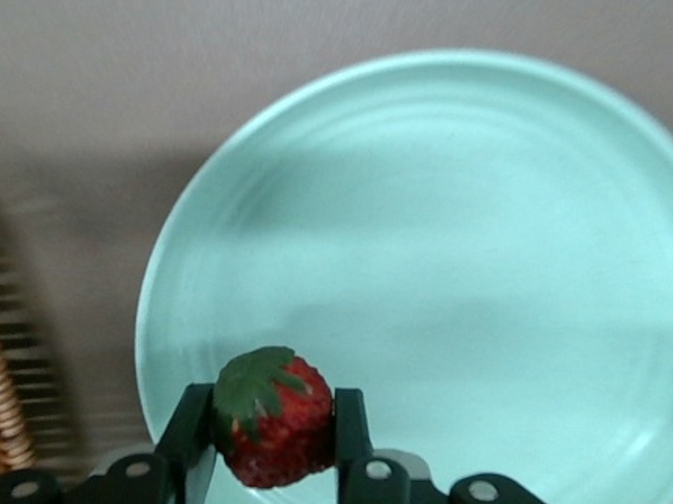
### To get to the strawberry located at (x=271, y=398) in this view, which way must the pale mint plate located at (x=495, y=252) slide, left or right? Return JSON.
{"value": "left"}

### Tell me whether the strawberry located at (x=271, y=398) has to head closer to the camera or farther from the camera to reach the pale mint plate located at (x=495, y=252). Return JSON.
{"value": "farther"}

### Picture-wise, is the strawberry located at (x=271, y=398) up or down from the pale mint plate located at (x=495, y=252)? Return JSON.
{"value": "down"}

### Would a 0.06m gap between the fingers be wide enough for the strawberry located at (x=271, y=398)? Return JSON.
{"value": true}

